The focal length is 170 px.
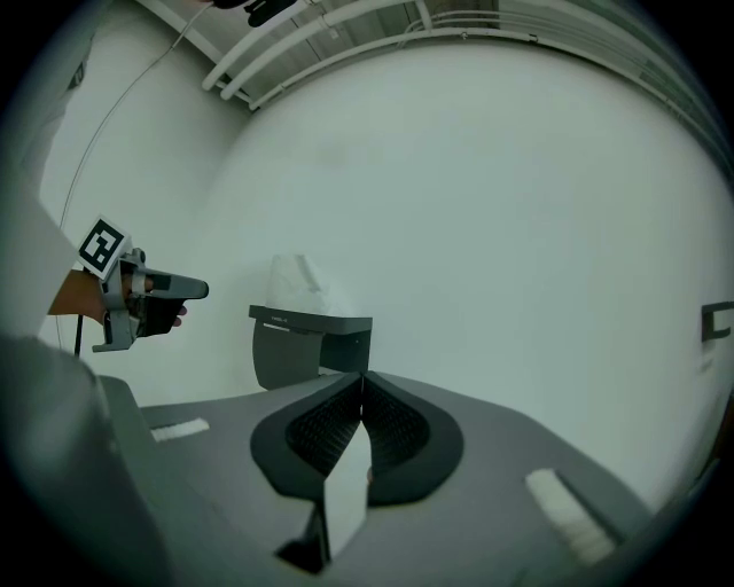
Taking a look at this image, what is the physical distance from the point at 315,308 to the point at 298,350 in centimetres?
8.2

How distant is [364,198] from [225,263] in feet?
1.638

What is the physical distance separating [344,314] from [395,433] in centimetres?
27.1

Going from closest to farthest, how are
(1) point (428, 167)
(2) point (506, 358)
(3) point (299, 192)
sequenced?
(2) point (506, 358) → (1) point (428, 167) → (3) point (299, 192)

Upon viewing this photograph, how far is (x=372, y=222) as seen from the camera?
33.9 cm

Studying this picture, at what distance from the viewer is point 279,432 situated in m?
0.046

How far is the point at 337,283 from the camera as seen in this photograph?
1.135 feet

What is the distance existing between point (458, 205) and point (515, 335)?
0.851ft

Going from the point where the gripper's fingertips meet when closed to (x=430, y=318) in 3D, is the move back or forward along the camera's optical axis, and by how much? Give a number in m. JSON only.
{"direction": "forward", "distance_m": 0.182}

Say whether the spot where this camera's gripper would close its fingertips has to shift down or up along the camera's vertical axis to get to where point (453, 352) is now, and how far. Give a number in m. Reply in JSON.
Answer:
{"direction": "down", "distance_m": 0.054}

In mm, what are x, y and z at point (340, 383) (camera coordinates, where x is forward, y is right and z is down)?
(90, -15, 52)

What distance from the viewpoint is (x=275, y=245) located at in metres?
0.413

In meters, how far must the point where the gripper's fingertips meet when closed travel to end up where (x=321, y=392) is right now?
0.033

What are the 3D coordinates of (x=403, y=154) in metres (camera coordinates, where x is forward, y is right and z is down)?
(0.334, 0.085, -0.314)

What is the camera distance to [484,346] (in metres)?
0.255

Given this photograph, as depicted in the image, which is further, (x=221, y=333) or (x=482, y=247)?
(x=221, y=333)

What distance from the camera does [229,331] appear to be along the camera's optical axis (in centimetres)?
43.0

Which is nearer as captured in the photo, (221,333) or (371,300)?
(371,300)

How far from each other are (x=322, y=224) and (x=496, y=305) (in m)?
0.387

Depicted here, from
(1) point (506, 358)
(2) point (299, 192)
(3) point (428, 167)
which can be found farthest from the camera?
(2) point (299, 192)

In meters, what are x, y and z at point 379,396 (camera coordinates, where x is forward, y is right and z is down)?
(0.087, 0.007, 0.059)

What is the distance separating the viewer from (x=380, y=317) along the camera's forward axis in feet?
1.031

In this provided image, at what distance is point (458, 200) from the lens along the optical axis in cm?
29.2

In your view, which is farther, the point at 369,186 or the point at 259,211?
the point at 259,211

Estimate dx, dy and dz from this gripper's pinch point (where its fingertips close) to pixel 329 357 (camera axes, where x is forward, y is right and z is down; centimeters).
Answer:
(22.6, -6.7, 8.2)

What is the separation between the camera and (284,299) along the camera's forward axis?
288mm

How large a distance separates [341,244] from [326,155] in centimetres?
30.6
